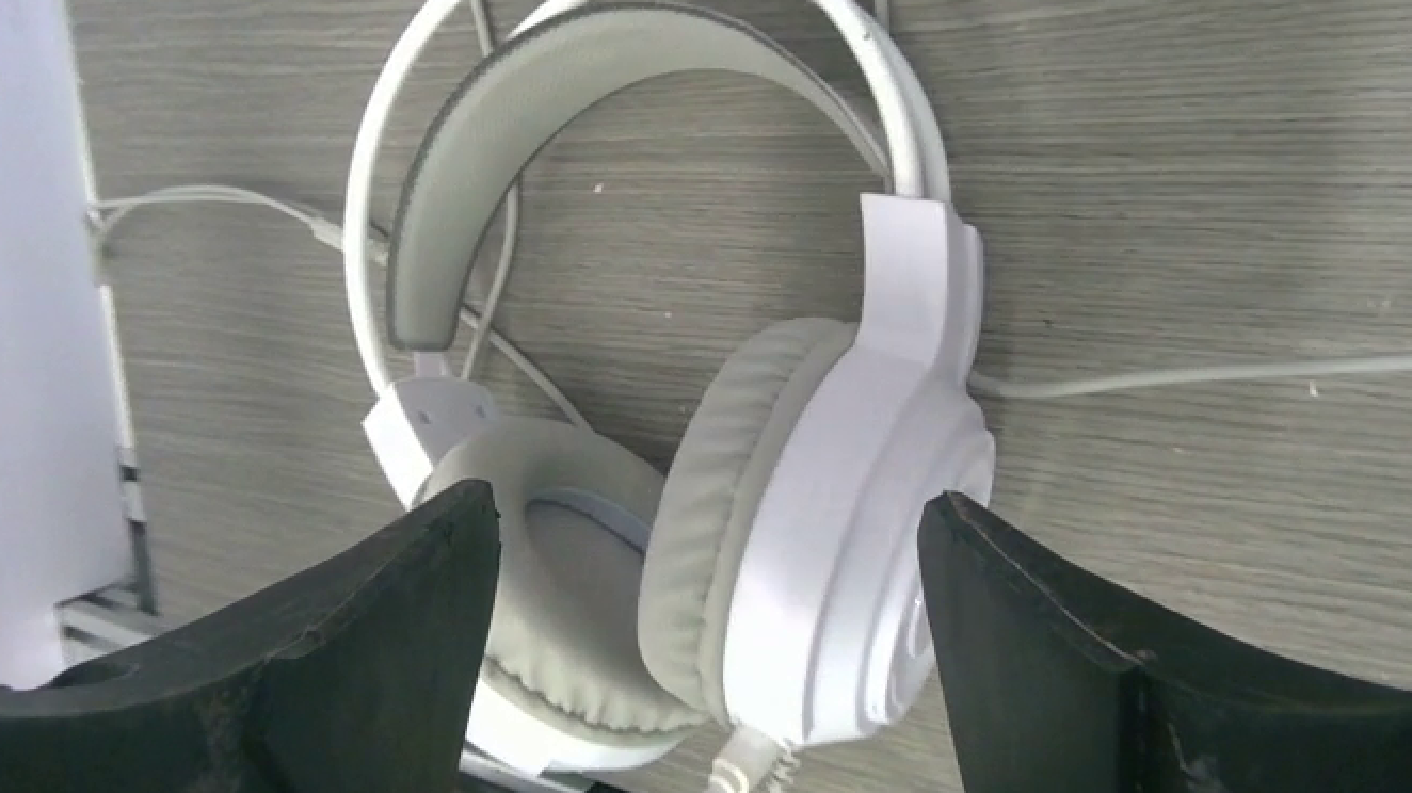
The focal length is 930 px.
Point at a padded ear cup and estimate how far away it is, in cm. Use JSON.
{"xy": [771, 378], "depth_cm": 19.4}
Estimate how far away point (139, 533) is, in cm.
48.4
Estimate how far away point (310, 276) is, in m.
0.36
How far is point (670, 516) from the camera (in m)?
0.19
